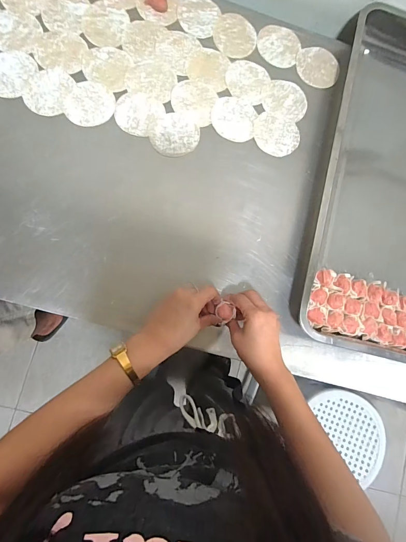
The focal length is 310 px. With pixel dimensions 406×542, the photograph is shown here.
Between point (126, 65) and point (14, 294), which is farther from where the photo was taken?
point (126, 65)

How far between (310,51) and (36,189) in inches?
20.99

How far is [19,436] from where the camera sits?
29.6cm

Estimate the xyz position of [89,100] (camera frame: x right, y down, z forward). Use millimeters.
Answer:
(-183, -275, 504)

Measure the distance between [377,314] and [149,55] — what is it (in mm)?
566

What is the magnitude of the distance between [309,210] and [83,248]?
374 mm

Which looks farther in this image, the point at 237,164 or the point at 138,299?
the point at 237,164

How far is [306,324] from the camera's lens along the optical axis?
1.507 ft

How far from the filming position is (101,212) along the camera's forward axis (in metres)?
0.490

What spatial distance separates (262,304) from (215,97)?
0.357 metres

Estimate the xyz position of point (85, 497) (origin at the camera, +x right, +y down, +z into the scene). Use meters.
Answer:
(-0.067, 0.129, 0.177)

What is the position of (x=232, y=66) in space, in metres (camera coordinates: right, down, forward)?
(0.052, -0.355, 0.542)

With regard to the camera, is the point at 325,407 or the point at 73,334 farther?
the point at 73,334

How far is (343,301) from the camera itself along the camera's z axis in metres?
0.488

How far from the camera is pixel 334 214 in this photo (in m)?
0.533

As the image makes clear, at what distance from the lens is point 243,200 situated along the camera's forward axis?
0.517 m

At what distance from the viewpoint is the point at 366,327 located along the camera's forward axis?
492 millimetres

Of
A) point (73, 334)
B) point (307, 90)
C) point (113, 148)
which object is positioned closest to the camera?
point (113, 148)

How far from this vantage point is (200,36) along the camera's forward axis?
54.4cm

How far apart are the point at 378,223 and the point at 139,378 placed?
485mm

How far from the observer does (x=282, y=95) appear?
21.56 inches

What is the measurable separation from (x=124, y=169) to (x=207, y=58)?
24.7 cm

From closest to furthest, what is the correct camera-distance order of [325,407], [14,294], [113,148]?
1. [14,294]
2. [113,148]
3. [325,407]
